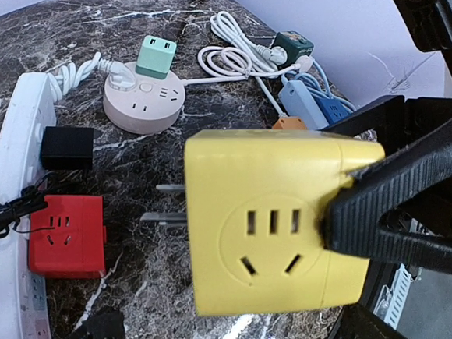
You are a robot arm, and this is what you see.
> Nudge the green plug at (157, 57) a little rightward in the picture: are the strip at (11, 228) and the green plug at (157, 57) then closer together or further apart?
Further apart.
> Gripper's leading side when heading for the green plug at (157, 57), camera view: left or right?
Left.
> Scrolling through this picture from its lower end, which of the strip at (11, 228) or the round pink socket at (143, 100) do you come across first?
The strip.
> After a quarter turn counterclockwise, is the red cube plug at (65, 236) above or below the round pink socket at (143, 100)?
Below.
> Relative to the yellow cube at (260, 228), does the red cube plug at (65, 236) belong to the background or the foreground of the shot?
The background.
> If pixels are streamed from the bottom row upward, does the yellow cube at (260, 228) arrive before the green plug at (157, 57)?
Yes.
